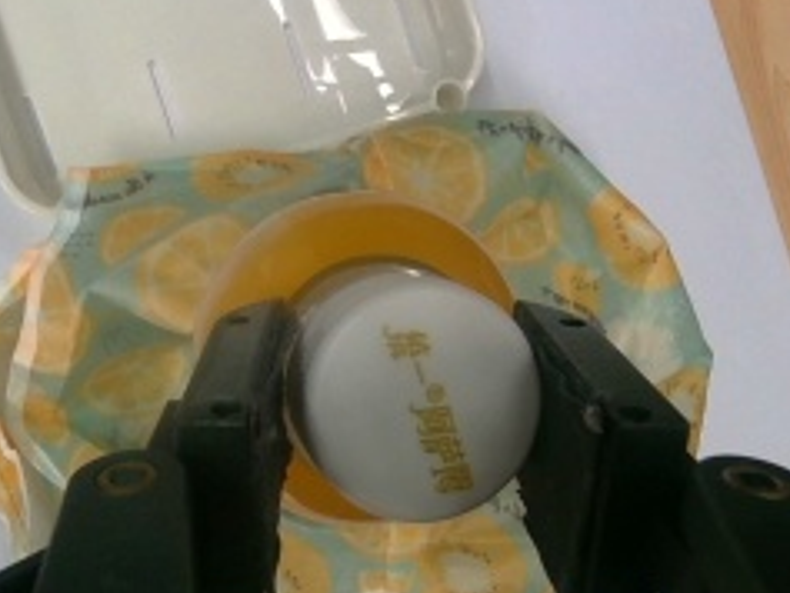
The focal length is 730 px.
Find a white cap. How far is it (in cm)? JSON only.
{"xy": [411, 378], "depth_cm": 9.0}
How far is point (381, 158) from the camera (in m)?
0.28
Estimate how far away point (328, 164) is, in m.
0.28
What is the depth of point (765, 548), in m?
0.06
